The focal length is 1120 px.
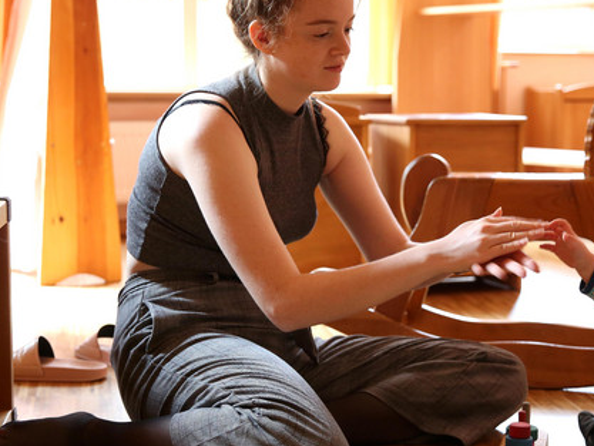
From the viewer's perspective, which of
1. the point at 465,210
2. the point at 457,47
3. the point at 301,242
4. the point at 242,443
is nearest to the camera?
the point at 242,443

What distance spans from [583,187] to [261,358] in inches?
36.0

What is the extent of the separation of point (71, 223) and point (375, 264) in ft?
6.75

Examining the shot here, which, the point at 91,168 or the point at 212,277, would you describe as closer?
the point at 212,277

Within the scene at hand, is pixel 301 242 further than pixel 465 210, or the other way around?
pixel 301 242

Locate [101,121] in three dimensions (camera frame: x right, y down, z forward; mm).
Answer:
(-591, -308, 3478)

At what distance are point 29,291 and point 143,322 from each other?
1.65 m

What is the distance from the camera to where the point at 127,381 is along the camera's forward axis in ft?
5.82

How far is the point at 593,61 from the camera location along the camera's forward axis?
5.09m

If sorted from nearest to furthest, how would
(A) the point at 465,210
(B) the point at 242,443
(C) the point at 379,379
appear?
(B) the point at 242,443 → (C) the point at 379,379 → (A) the point at 465,210

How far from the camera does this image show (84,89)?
3445mm

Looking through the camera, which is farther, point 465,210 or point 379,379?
point 465,210

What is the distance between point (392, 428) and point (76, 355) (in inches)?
33.3

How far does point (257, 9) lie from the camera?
1671mm

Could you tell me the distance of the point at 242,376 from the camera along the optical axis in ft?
5.28

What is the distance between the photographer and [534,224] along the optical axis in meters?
1.52

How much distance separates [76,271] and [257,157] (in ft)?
6.24

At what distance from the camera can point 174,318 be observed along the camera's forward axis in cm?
174

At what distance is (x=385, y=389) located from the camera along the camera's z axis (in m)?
1.81

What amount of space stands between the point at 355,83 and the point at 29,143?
1.85m

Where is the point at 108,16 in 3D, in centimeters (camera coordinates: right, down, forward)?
(-77, -85, 471)

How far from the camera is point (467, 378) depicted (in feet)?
6.03

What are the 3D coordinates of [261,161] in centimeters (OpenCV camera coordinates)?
(-5, -9, 172)
